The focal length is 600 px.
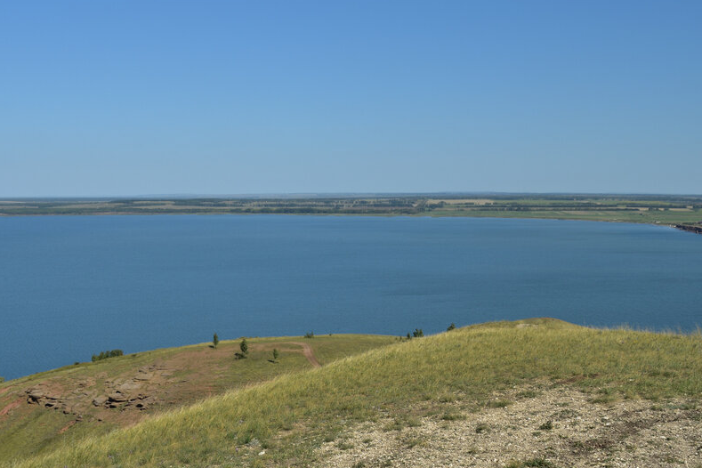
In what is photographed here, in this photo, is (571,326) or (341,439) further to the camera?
(571,326)

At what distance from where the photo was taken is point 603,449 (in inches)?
545

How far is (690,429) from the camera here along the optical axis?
14.7 meters

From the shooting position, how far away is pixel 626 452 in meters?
13.5

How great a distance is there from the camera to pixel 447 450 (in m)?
15.0

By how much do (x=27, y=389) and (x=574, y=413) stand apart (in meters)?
33.6

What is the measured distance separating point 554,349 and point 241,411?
14.0 metres

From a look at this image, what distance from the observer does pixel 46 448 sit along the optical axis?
2979cm

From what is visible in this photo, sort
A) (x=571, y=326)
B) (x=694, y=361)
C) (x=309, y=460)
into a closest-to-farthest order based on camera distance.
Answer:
(x=309, y=460), (x=694, y=361), (x=571, y=326)

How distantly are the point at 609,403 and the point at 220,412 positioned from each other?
12.6 metres

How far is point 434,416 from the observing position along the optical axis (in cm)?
1801

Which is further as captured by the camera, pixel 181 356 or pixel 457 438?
pixel 181 356

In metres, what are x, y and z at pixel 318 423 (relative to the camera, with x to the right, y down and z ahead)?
(-1.01, 5.90, 18.52)

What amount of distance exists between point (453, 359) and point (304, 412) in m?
8.43

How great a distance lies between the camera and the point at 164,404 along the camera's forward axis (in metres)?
32.1

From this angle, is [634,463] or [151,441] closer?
[634,463]

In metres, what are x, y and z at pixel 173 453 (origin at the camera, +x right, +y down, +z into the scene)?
(-4.84, 6.06, 16.57)

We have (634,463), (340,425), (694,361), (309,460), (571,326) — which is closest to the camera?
(634,463)

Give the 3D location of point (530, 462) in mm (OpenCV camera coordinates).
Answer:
(4156, 5296, 13437)

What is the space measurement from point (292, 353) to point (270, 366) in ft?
10.6

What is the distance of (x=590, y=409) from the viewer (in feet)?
56.5

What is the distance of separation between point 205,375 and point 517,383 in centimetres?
2144

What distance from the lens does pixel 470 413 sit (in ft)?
59.5
